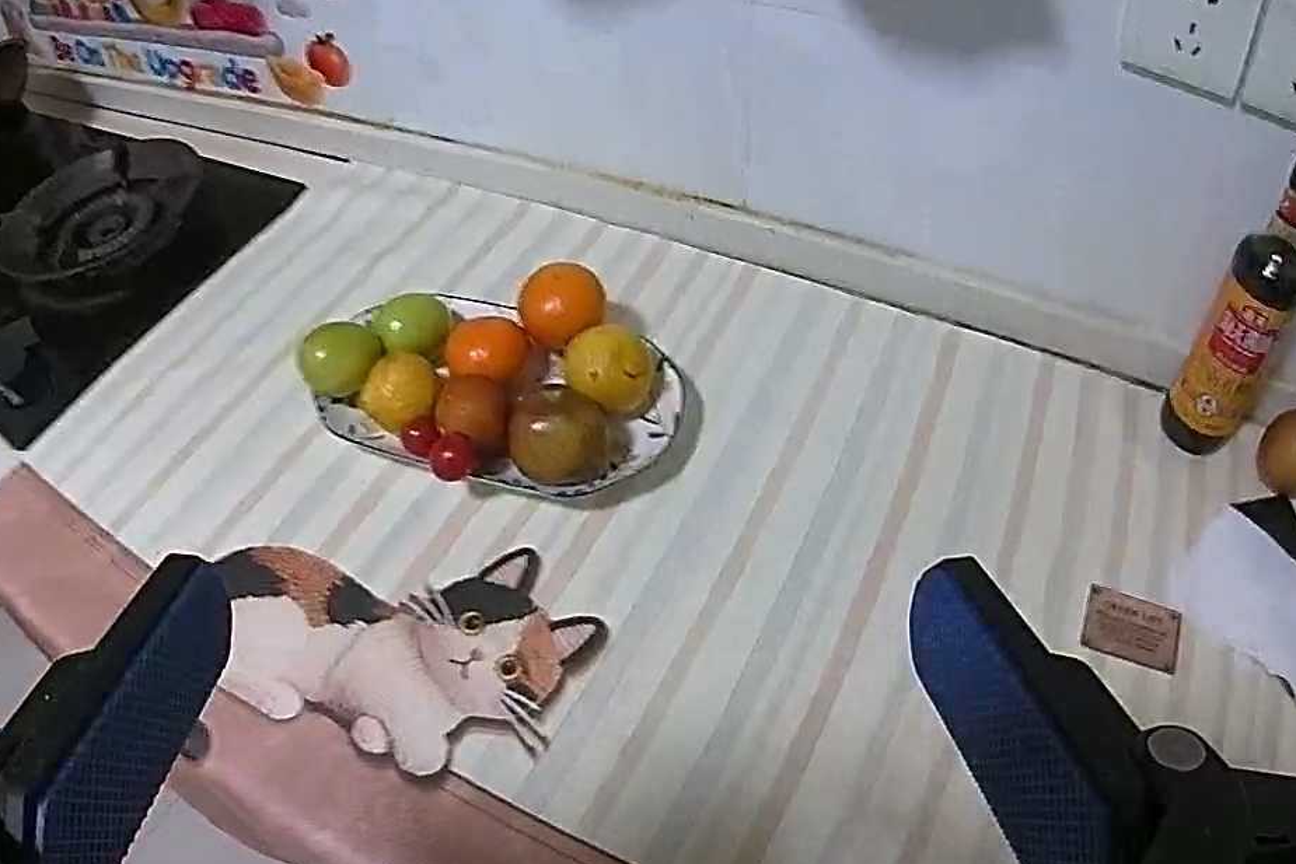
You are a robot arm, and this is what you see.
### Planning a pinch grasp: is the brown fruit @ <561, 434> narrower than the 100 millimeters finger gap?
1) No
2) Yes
2

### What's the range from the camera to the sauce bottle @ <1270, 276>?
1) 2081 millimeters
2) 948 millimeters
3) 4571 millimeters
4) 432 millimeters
4

